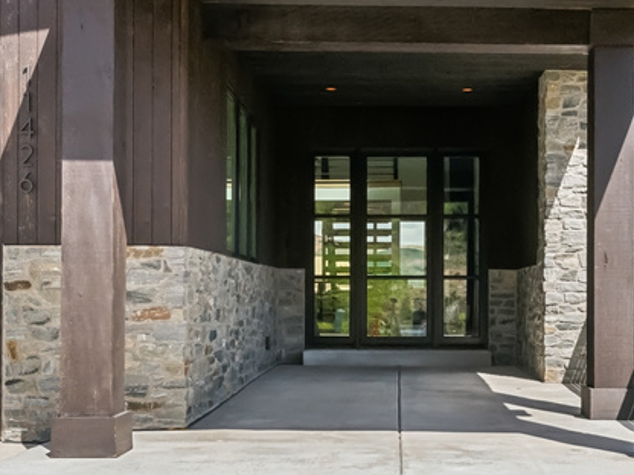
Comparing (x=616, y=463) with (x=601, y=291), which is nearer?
(x=616, y=463)

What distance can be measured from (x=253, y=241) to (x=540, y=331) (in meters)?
2.91

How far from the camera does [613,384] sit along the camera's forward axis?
7.46 meters

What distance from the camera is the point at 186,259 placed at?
286 inches

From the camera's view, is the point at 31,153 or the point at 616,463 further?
the point at 31,153

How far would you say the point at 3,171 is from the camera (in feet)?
24.3

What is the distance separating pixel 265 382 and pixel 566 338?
9.19ft

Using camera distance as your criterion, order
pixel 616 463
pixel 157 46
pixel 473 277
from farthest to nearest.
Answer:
pixel 473 277
pixel 157 46
pixel 616 463

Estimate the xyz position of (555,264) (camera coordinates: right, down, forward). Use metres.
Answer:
(2.17, 0.24, 9.92)

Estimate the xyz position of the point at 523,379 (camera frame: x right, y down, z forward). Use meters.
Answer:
(1.94, 1.33, 10.29)

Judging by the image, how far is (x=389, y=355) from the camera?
12707 millimetres

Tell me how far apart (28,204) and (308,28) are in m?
2.37

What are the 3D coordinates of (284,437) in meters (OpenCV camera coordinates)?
(-0.20, 1.22, 6.76)

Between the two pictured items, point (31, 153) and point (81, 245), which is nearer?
point (81, 245)

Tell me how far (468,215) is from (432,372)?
2.29m

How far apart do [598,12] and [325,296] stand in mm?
6336

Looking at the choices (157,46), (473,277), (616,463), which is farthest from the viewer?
(473,277)

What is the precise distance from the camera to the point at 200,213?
7.78 meters

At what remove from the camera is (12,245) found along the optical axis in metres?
7.37

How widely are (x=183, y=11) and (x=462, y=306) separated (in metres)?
6.83

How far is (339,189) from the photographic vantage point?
1314 centimetres

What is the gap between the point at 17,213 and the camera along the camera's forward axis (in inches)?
291

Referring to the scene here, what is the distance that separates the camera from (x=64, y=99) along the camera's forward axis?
5952 millimetres
